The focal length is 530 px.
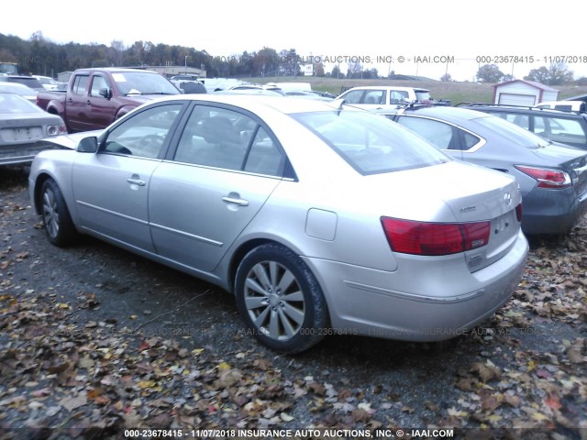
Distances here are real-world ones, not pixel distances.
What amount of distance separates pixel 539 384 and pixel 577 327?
1.00m

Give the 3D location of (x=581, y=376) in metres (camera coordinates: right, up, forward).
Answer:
(1.79, -0.97, 3.28)

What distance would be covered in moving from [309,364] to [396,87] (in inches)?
565

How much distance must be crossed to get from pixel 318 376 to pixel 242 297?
0.75m

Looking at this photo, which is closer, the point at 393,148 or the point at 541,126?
the point at 393,148

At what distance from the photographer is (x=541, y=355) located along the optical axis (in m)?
3.56

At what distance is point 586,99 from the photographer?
59.2 ft

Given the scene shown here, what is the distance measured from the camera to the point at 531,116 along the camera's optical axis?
7934 mm

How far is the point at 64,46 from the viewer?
1919 inches

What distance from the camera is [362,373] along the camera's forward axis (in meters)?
3.33

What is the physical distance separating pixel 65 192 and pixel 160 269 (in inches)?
49.6

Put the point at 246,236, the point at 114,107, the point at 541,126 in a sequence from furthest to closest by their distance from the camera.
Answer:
the point at 114,107 > the point at 541,126 > the point at 246,236

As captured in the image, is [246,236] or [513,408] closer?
[513,408]

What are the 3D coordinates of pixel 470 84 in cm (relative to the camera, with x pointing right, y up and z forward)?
(1195, 911, 3569)

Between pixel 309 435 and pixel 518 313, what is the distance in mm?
2192

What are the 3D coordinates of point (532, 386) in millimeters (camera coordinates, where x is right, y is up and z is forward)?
(1436, -1000, 3184)

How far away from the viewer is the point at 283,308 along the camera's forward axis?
11.2 ft

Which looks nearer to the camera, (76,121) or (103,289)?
(103,289)

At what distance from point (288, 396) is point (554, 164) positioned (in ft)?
12.4

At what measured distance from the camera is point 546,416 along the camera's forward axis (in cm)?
290

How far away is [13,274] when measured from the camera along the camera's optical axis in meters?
4.87

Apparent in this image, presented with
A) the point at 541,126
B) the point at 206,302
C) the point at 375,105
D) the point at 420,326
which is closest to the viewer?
the point at 420,326

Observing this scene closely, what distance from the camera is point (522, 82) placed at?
2427cm
